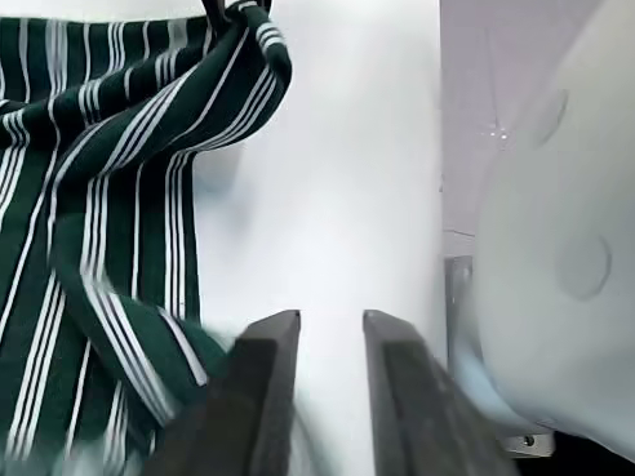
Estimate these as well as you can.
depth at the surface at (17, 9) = 26.5 cm.
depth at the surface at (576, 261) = 13.3 cm.
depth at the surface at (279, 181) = 24.3 cm.
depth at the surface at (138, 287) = 19.3 cm.
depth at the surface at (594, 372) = 12.1 cm.
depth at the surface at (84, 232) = 19.8 cm.
